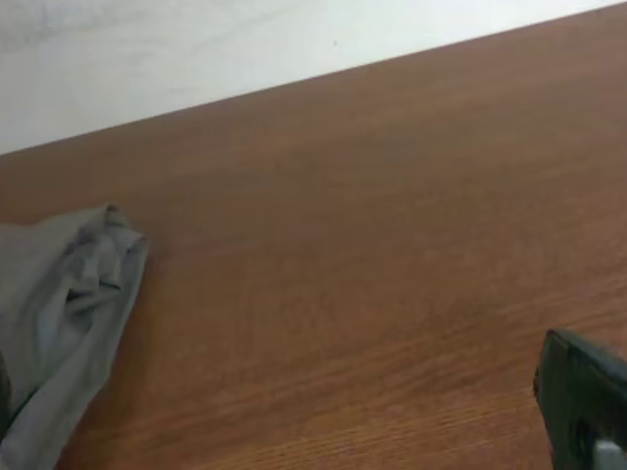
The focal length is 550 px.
* **measured fingertip distance to the grey garment at (x=49, y=306) (centimetres):** 24.7
